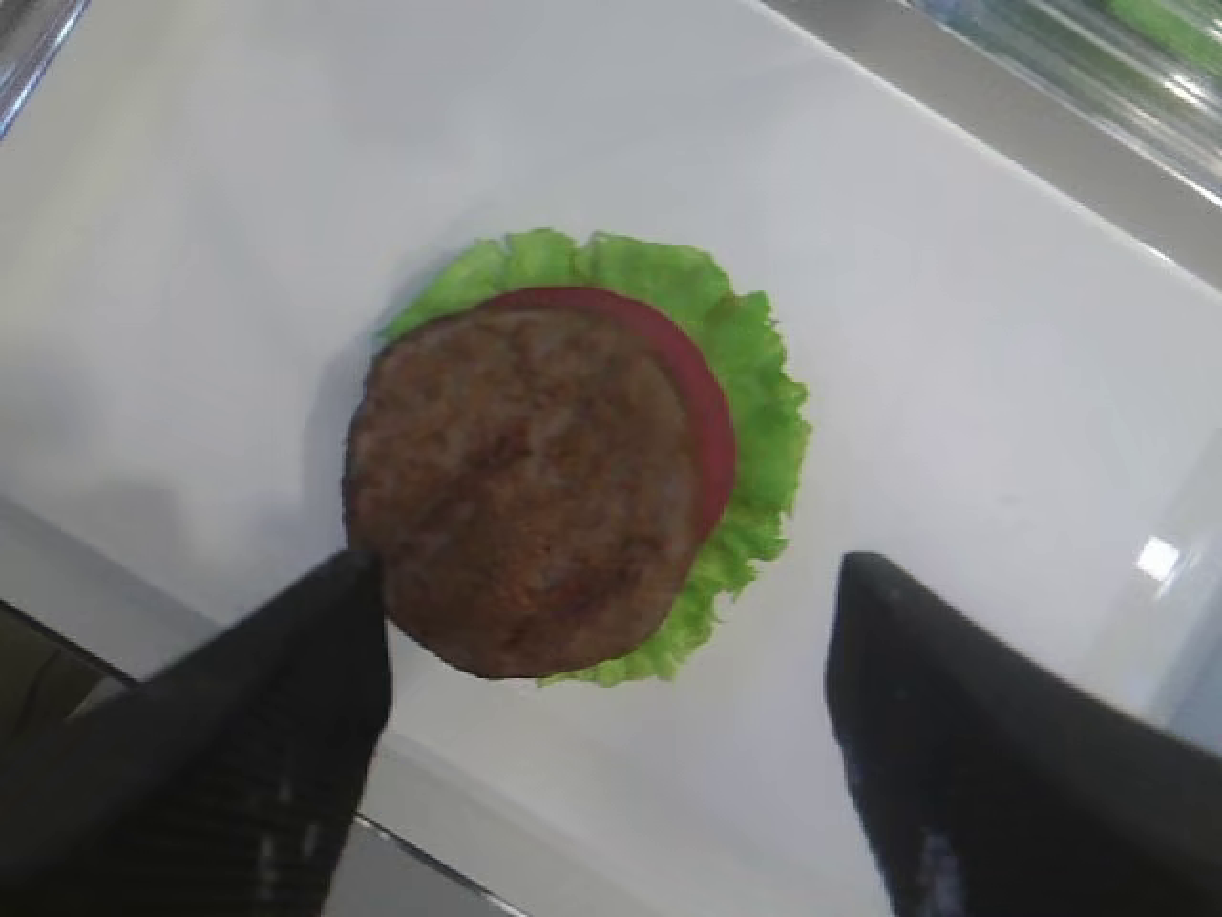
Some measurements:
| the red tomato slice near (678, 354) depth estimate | 24 cm |
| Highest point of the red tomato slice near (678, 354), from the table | 3 cm |
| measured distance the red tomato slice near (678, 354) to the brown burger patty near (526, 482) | 5 cm |
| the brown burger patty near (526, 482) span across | 9 cm |
